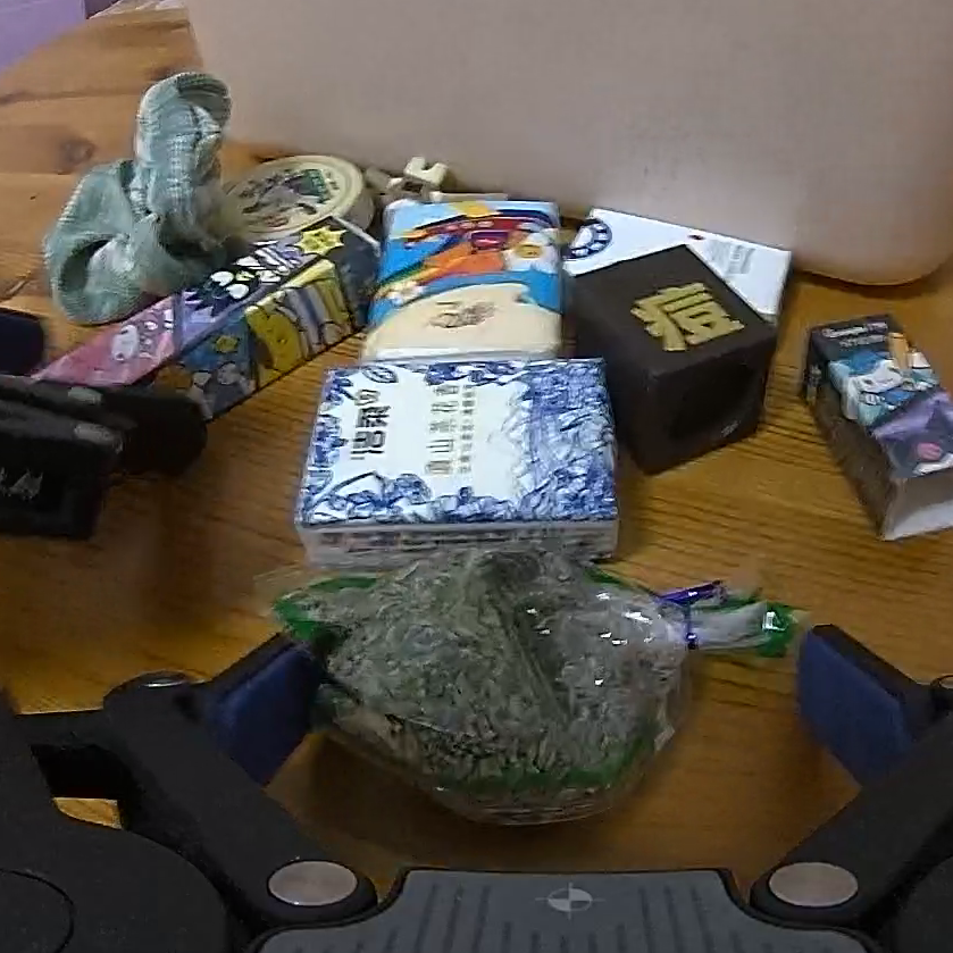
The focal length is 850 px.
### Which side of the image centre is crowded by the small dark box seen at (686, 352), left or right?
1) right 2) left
1

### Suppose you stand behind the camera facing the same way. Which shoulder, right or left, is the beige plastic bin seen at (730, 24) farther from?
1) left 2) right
1

